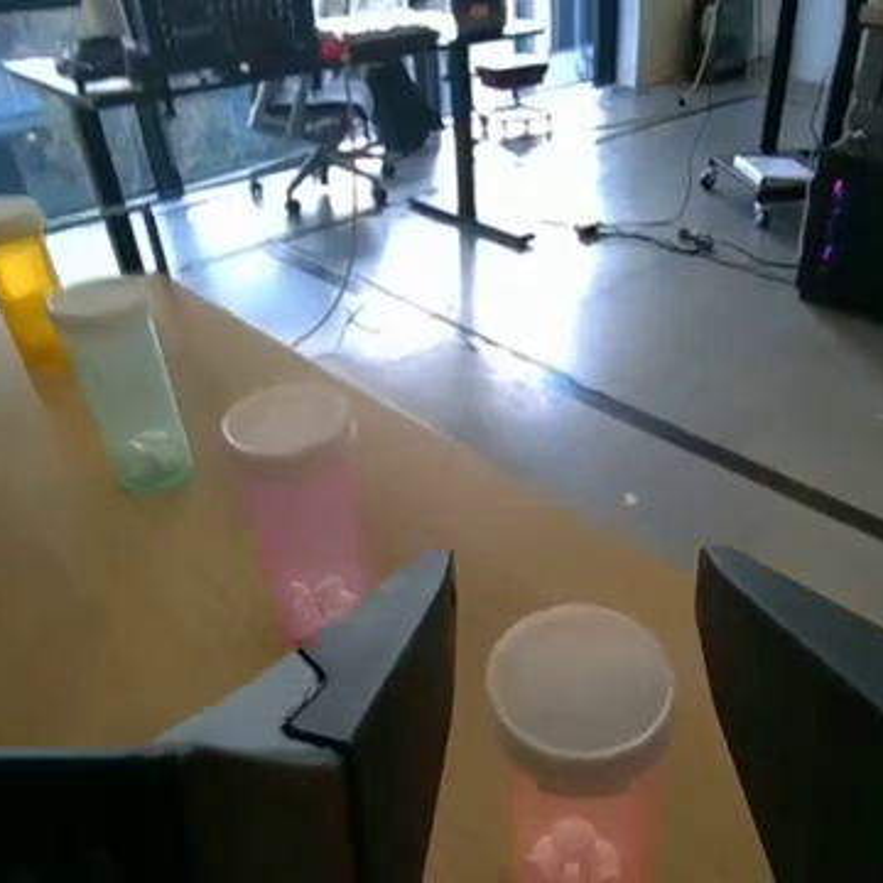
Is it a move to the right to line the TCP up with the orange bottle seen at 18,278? No.
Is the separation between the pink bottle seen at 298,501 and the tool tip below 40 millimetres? No.
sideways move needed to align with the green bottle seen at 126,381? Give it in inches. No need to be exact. Roughly 5 inches to the left.
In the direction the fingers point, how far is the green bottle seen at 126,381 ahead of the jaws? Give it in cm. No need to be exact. Roughly 12 centimetres.
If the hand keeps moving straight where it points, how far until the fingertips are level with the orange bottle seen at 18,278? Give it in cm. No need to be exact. Looks like 20 centimetres.
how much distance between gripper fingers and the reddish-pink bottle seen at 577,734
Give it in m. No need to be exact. 0.02 metres, roughly.
